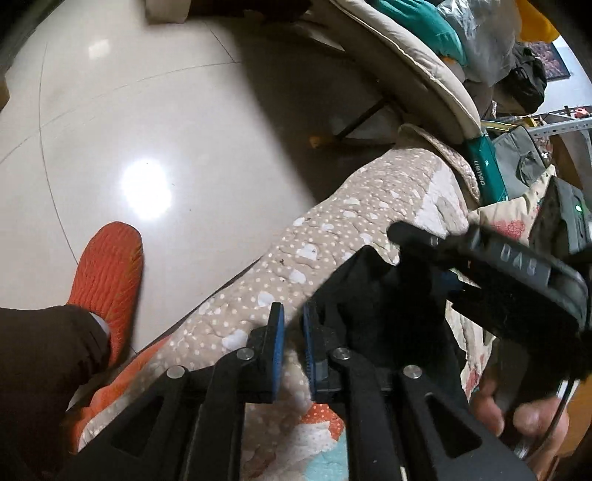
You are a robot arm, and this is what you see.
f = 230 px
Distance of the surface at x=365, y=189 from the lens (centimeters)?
Depth: 26.6 centimeters.
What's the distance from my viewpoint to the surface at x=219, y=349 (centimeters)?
The surface at x=219, y=349 sits about 13.7 centimeters away.
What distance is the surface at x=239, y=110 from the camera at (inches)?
Maybe 20.6 inches.
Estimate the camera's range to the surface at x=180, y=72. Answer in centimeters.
Approximately 42.5 centimeters.
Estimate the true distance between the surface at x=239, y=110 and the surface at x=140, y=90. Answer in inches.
They're about 11.3 inches apart.
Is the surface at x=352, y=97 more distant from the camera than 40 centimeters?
Yes
